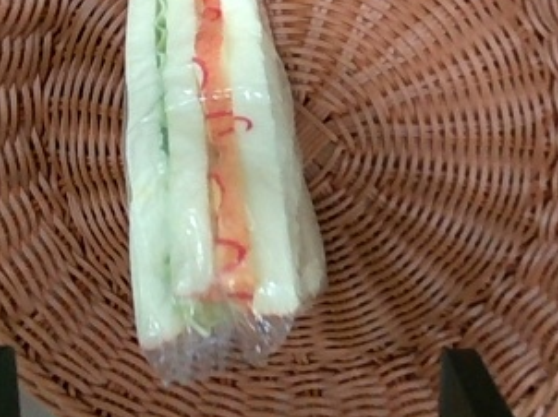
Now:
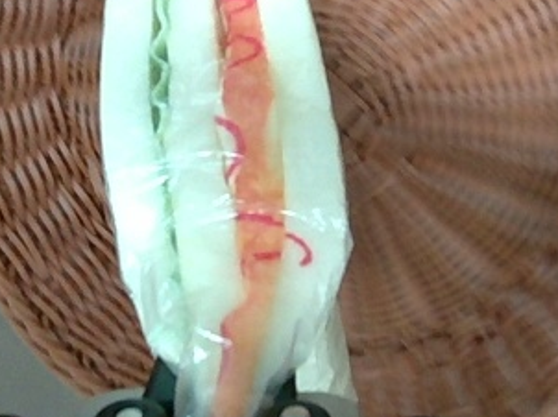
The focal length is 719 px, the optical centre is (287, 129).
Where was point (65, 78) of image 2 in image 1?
[45, 116]
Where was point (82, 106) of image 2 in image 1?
[62, 142]
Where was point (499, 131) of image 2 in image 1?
[458, 159]
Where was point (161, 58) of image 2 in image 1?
moved
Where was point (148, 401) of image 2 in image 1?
on the gripper
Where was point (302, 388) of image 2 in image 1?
moved
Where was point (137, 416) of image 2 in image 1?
on the gripper
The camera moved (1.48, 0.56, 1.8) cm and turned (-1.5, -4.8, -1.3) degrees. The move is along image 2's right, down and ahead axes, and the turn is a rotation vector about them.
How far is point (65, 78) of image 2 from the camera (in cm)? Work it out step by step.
Match in image 1: (45, 116)
Lens distortion: small
With the camera's turn undone = (45, 116) rotated by (1.5, 4.8, 1.3) degrees = (111, 93)
Parallax in x = 111 - 65 = 46 px
Pixels from centre = 111 - 287 = -176 px
Depth = (focal length * move right - pixels from centre * move ahead) / parallax = (719 * 1.48 - (-176) * 1.8) / 46 = (1064.12 - (-316.8)) / 46 = 1380.92 / 46 = 30.0 cm
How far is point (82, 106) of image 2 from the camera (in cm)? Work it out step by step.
Match in image 1: (62, 142)
Lens distortion: small
With the camera's turn undone = (62, 142) rotated by (1.5, 4.8, 1.3) degrees = (127, 119)
Parallax in x = 127 - 82 = 45 px
Pixels from centre = 127 - 287 = -160 px
Depth = (focal length * move right - pixels from centre * move ahead) / parallax = (719 * 1.48 - (-160) * 1.8) / 45 = (1064.12 - (-288)) / 45 = 1352.12 / 45 = 30.0 cm
